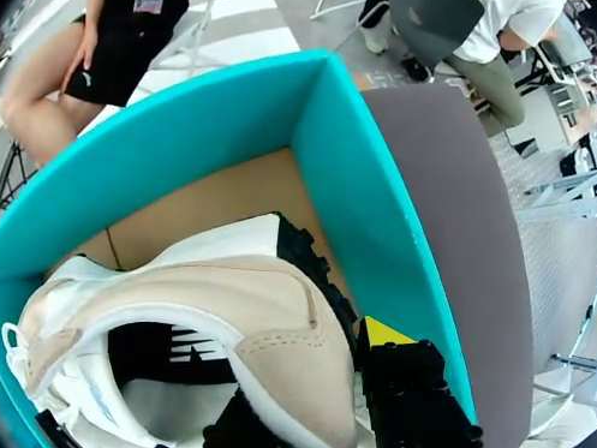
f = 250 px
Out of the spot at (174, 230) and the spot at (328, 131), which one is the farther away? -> the spot at (174, 230)
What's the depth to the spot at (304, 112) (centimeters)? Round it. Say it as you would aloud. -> seventeen centimetres
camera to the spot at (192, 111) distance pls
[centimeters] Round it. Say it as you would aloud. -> twelve centimetres
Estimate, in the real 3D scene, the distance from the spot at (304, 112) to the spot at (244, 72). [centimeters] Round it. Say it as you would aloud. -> eight centimetres
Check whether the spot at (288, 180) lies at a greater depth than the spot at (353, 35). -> no
